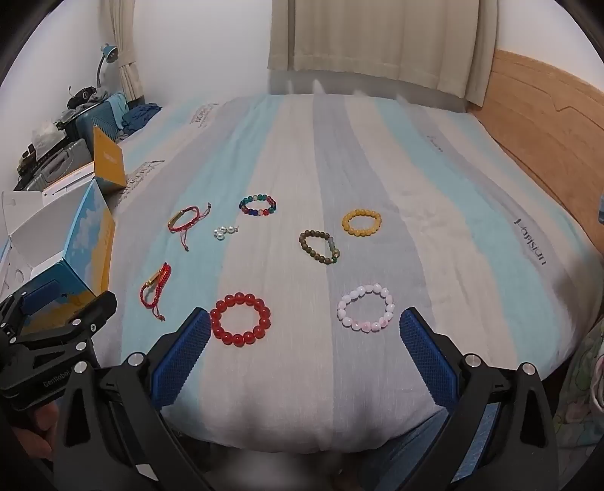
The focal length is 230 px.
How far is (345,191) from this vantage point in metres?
0.461

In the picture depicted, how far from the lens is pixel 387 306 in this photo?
281 mm

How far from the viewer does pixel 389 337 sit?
0.836 ft

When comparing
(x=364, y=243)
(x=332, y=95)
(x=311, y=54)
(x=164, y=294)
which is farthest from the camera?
(x=332, y=95)

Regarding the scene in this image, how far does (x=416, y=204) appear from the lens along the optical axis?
0.440m

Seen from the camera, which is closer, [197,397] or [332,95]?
[197,397]

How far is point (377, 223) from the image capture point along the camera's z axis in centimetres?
38.8

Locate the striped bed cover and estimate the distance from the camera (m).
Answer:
(453,211), 0.431 m

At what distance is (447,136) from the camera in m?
0.817

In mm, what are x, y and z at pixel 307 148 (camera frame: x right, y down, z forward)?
(-5, -276, 620)

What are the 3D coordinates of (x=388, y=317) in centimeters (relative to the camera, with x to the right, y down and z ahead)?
(10.0, 8.9, 26.9)

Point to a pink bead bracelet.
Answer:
[366,308]

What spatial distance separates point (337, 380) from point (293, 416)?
0.206ft

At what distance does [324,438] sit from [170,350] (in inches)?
7.92

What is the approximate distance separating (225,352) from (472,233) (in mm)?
474

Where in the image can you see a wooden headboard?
[547, 125]

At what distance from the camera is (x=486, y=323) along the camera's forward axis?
0.833 feet

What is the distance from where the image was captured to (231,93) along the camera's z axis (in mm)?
1052

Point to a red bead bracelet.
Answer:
(240, 318)

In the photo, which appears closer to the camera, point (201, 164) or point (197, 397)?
point (197, 397)

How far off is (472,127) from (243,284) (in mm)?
1327
